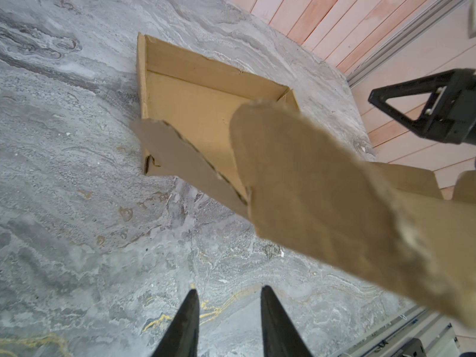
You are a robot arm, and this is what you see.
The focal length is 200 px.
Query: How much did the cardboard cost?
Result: I can't tell its price from the photo.
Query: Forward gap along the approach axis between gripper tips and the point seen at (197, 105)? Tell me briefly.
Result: Roughly 28.3 cm.
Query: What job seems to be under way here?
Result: It looks like a cardboard box is being folded or handled.
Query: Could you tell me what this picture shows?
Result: A brown cardboard piece with raised, folded edges lies on a grey marbled surface, with another cardboard flap close to the camera, dark gripper tips at the bottom and a black tool-like part at the right.
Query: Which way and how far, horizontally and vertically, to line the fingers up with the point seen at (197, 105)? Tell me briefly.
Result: Move 4.8 cm to the left and 4.9 cm up.
